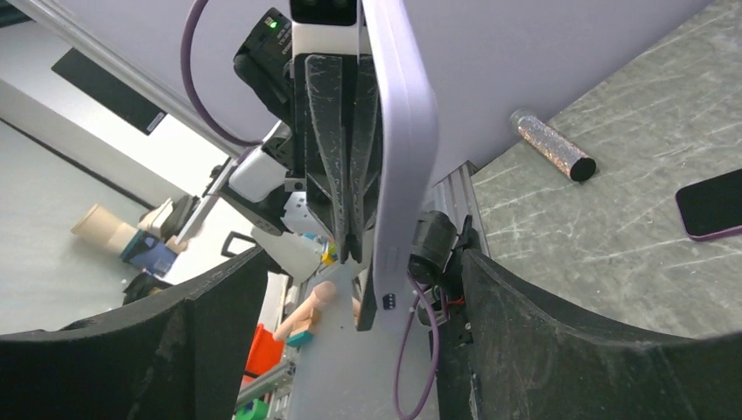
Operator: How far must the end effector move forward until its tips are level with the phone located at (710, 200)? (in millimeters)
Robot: about 175 millimeters
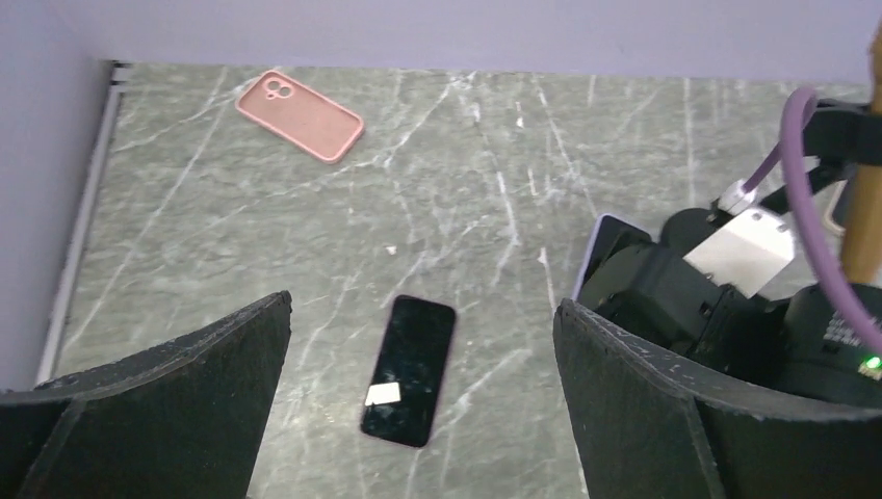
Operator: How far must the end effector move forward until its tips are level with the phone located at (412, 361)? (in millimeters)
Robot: about 124 millimeters
